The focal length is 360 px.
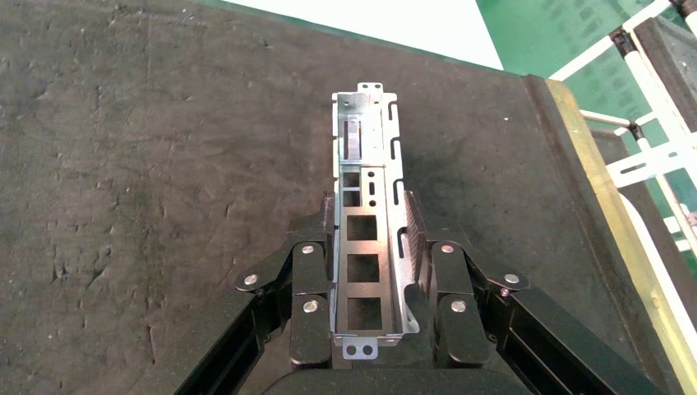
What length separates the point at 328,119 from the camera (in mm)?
220

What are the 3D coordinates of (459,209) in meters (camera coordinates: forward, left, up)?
(0.239, -0.074, -0.005)

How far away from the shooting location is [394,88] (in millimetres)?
255

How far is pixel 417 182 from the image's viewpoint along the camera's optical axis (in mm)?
231

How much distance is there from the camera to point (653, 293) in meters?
0.293

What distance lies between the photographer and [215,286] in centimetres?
16.2

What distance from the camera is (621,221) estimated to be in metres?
0.305

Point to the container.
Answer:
[372,225]

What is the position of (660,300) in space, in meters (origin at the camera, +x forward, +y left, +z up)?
(0.294, -0.258, -0.082)

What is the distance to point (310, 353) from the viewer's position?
0.081 meters

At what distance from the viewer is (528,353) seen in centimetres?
9.6
